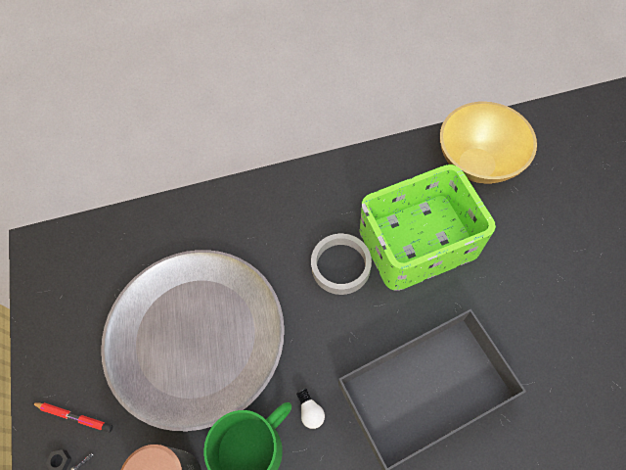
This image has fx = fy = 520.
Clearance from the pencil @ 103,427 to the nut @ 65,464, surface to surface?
3.7 centimeters
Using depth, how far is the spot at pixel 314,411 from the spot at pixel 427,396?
16.2 centimeters
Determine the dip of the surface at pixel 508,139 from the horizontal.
57 deg
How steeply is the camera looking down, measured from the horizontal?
64 deg
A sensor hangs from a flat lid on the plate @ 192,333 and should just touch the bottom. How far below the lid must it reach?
1.6 centimeters
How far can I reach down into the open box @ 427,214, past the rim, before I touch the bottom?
7.8 centimeters
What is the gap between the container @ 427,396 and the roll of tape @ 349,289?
11.2 centimeters
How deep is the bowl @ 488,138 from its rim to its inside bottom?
6.9 centimeters
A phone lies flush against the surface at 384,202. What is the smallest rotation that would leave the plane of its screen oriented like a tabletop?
90 deg
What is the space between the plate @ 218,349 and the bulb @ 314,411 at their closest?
4.1 centimeters
